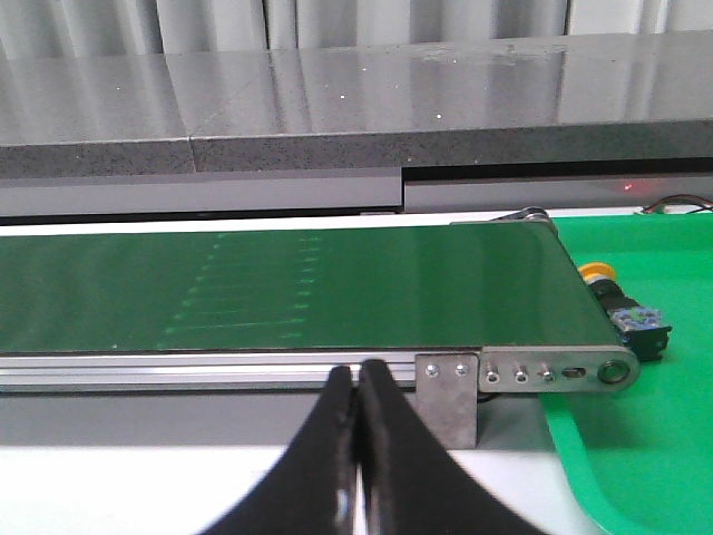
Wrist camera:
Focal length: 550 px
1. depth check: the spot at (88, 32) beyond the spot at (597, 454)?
Yes.
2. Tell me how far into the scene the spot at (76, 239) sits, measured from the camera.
434 mm.
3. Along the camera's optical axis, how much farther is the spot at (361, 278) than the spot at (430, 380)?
62 mm.
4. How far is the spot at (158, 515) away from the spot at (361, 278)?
177 mm.
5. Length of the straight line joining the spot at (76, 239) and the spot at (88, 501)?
209 mm.
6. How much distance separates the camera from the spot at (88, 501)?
305 mm.
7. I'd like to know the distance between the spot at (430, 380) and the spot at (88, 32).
1168 mm.
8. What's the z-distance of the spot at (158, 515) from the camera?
295 mm.
